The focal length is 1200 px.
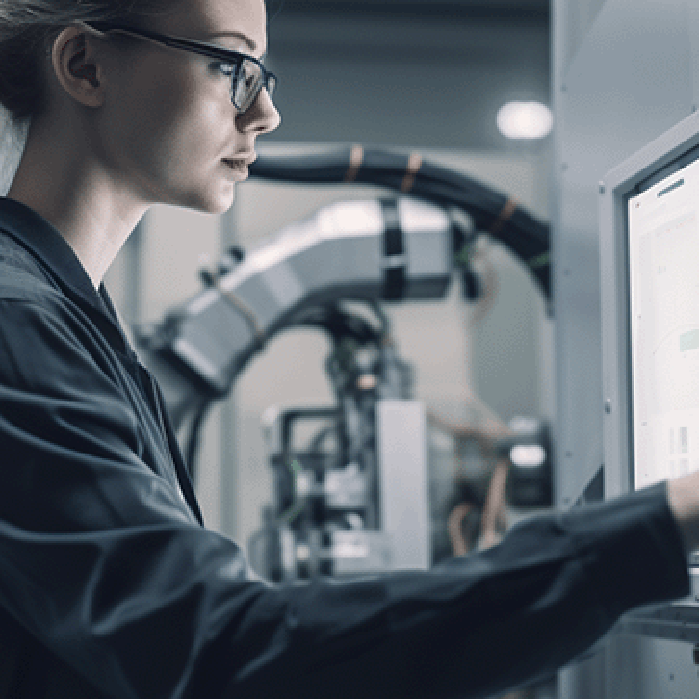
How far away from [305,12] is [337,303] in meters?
1.59

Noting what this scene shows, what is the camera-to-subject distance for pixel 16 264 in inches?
32.6

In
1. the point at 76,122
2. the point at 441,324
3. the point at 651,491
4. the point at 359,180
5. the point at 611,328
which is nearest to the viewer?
the point at 651,491

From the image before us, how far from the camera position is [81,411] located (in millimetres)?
686

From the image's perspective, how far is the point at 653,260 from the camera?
1106 mm

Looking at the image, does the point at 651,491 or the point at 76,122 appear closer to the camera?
the point at 651,491

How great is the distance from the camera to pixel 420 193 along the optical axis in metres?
2.96

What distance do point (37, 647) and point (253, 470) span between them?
306 cm

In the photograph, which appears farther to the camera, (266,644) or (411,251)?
(411,251)

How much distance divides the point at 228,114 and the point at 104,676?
1.47 ft

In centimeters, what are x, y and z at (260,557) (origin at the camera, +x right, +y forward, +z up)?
(-21, 291, -49)

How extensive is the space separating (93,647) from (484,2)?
3913mm

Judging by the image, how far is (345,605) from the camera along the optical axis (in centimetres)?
61

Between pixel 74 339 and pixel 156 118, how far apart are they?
0.73 ft

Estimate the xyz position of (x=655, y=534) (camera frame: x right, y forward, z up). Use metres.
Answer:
(0.15, 0.58, -0.09)

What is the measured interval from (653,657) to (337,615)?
781 mm

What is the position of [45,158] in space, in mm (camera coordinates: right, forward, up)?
(-230, 927, 145)

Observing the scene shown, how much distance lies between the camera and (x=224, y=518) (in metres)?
3.83

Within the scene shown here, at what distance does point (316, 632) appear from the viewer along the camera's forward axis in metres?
0.60

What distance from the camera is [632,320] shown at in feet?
3.83

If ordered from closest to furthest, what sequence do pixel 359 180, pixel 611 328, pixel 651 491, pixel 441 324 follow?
1. pixel 651 491
2. pixel 611 328
3. pixel 359 180
4. pixel 441 324

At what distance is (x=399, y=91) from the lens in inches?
169

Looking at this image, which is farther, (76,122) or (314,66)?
(314,66)
